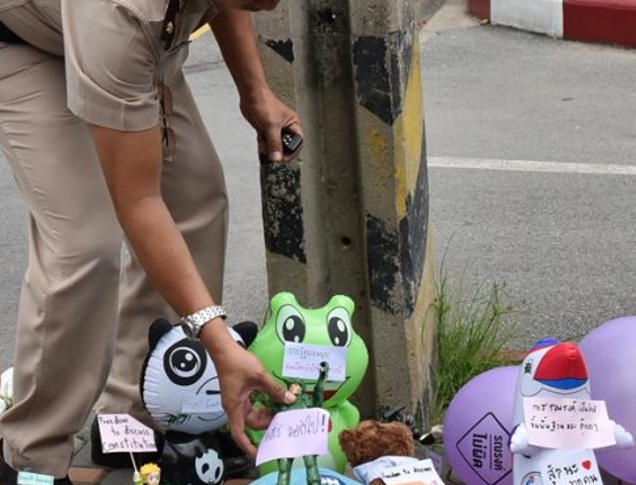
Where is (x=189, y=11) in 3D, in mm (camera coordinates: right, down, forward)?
(-252, -455, 3392)

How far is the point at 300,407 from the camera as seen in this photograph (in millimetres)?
3575

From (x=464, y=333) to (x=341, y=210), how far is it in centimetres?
63

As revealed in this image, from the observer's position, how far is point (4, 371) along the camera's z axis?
4887 millimetres

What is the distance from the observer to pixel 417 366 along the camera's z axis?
14.1 ft

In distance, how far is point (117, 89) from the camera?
10.5ft

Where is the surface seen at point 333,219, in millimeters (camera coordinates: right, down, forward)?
(38, -56, 4273)

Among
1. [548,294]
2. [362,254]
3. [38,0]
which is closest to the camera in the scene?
[38,0]

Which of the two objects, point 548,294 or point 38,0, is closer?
point 38,0

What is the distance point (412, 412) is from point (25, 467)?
974 mm

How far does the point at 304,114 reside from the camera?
13.6ft

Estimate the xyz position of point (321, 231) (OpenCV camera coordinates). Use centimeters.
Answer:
(1, -3, 427)

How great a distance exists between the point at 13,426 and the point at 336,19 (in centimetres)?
122

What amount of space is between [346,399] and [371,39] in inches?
33.0

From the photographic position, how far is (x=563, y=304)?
5.56 m

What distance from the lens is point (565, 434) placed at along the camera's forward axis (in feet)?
12.1

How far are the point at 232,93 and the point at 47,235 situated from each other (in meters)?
4.83

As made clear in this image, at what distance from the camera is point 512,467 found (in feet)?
12.8

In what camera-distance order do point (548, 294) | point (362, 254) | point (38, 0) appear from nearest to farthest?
point (38, 0) < point (362, 254) < point (548, 294)

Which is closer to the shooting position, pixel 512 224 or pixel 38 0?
pixel 38 0

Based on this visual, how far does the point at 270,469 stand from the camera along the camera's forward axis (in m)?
3.90

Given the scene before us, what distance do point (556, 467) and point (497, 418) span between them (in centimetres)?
29
